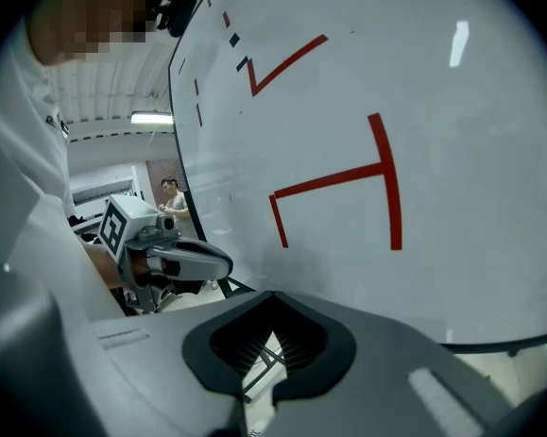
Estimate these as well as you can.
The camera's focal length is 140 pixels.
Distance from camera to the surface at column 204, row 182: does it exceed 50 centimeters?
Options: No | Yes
No
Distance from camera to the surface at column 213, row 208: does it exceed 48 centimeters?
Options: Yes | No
No
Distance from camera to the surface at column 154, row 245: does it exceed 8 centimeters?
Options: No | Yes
Yes
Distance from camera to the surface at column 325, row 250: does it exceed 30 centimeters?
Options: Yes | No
No
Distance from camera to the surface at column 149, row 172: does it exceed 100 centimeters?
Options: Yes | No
Yes
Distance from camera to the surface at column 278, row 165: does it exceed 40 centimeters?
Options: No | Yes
No
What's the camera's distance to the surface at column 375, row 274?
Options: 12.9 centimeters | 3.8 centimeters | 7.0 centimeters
12.9 centimeters
